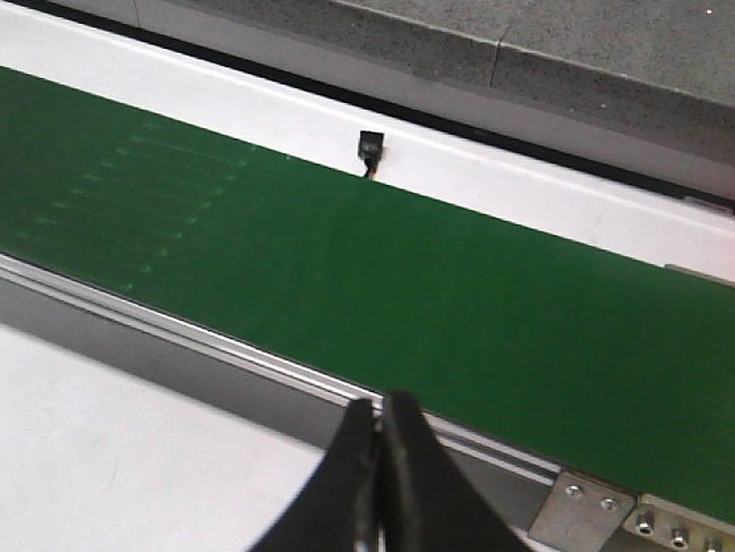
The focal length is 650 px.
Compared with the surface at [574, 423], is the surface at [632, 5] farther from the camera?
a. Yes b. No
a.
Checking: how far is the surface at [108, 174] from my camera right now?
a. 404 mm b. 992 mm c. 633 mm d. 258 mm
a.
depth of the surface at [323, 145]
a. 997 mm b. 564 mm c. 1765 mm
b.
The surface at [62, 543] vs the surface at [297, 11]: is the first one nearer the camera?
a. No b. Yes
b.
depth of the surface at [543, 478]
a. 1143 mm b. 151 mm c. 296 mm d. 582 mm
c.
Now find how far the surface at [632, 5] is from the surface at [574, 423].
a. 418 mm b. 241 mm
a.
